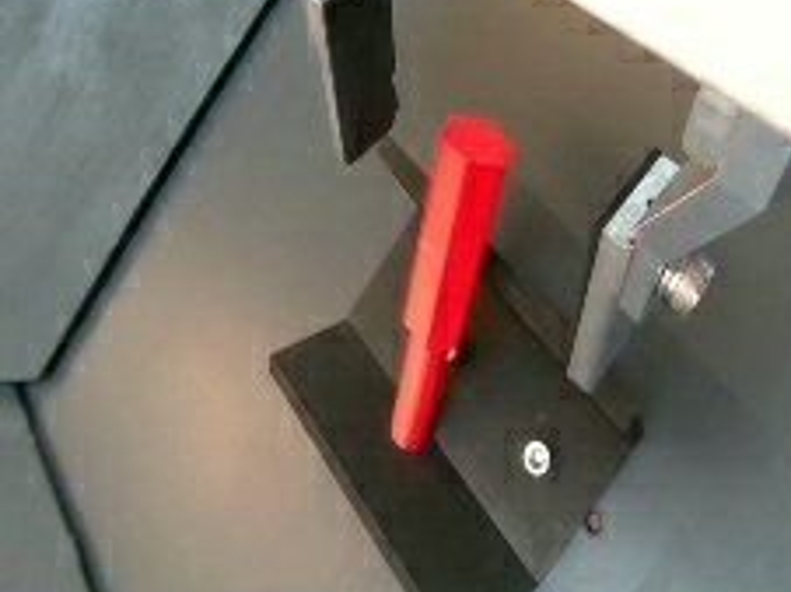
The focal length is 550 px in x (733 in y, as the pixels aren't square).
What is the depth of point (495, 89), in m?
0.250
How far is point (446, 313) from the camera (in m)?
0.179
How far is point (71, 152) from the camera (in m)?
0.303
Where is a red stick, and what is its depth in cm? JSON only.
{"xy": [470, 162], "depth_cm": 15.0}
